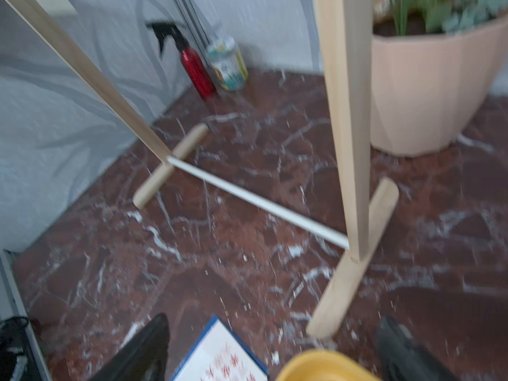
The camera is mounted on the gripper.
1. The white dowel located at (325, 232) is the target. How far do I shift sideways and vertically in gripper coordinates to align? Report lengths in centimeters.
right 7 cm / down 11 cm
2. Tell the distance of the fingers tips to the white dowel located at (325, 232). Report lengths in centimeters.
about 24 cm
